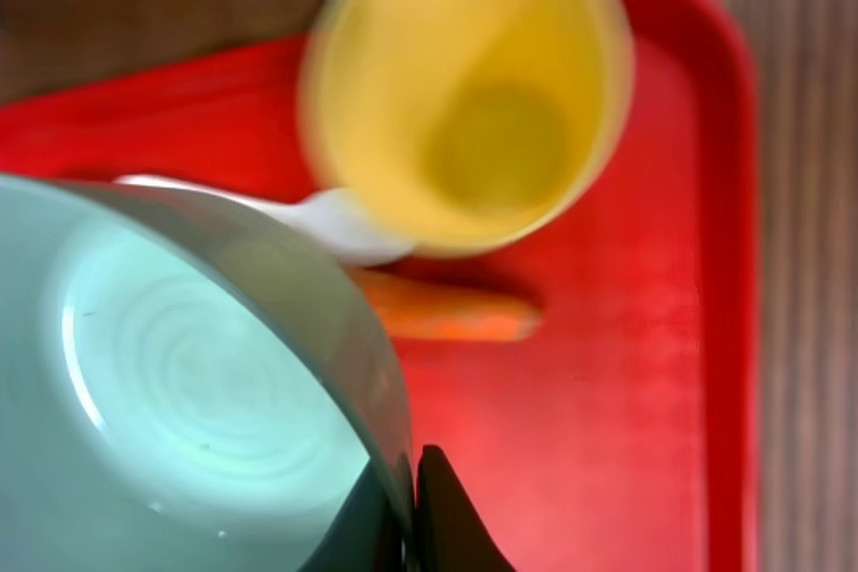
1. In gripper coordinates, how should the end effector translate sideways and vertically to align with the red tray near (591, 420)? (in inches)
right 2.8 / down 2.5
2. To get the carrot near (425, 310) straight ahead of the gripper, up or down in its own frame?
down
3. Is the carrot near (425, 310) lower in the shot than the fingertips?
no
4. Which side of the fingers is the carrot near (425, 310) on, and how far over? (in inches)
right 0.2
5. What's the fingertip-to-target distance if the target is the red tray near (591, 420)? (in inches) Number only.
5.2
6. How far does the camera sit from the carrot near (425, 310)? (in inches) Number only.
7.8
